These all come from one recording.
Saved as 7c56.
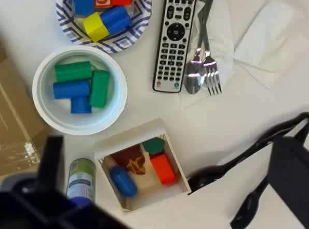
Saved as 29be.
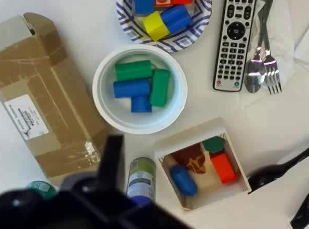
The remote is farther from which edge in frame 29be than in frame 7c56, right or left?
left

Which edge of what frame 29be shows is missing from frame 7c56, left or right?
left

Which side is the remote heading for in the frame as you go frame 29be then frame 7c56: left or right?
left

